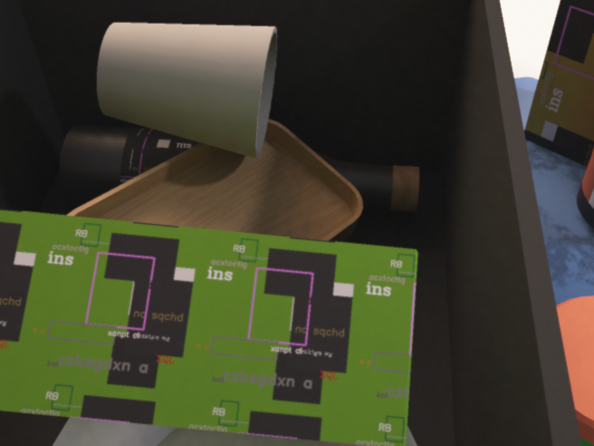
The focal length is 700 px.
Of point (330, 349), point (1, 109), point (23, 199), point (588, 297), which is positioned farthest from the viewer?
point (23, 199)

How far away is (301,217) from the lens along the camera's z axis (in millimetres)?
415

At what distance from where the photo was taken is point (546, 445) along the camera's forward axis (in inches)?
7.89

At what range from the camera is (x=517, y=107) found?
0.301 meters

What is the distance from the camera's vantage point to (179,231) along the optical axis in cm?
22.8

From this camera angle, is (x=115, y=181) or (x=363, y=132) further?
(x=363, y=132)

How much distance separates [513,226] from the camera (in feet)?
0.858

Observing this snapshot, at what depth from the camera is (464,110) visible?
0.417 metres

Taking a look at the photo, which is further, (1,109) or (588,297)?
(1,109)

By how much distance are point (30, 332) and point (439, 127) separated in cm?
33.9

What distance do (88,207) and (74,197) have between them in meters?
0.097

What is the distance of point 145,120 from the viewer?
390 millimetres

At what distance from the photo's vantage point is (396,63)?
0.455 meters

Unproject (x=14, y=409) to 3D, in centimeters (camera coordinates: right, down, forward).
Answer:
(-8.5, 5.6, 21.5)

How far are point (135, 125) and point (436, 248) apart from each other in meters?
0.236

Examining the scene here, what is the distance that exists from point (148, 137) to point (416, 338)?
214 mm

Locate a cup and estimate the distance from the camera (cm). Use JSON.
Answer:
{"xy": [191, 81], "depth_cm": 37.0}

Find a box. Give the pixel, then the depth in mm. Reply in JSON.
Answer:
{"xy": [166, 324], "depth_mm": 221}

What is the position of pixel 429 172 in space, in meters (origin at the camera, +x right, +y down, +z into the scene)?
(0.099, -0.038, 0.519)
